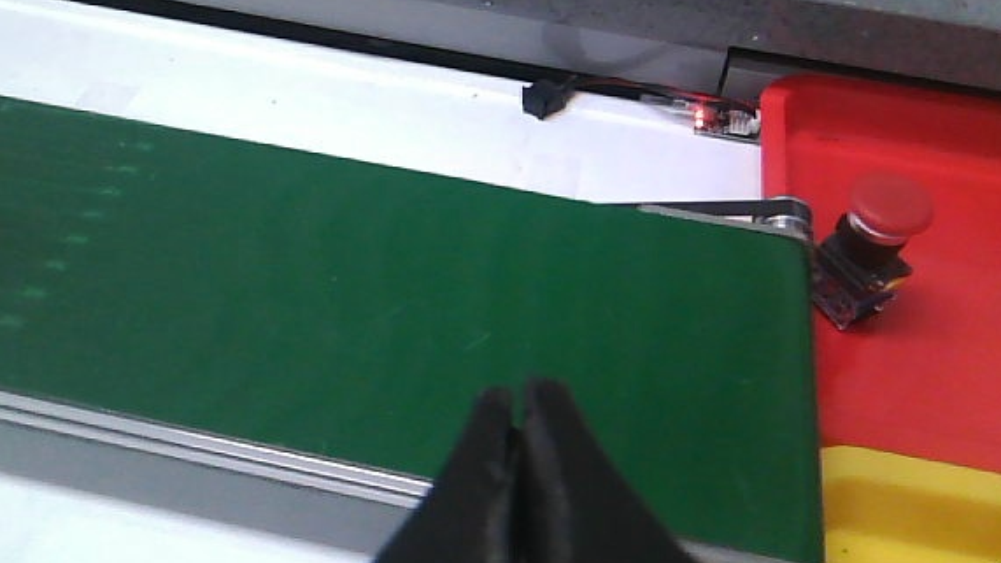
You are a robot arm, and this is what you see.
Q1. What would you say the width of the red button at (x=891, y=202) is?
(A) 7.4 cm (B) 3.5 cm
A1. B

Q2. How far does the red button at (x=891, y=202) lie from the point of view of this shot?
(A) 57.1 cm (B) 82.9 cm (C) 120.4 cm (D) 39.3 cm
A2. D

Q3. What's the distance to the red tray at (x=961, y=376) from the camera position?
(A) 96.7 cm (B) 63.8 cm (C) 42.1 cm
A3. C

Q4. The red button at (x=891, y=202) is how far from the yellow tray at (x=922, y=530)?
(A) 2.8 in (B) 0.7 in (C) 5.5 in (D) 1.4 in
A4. C

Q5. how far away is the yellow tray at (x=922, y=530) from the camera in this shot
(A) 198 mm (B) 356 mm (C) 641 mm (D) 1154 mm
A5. B

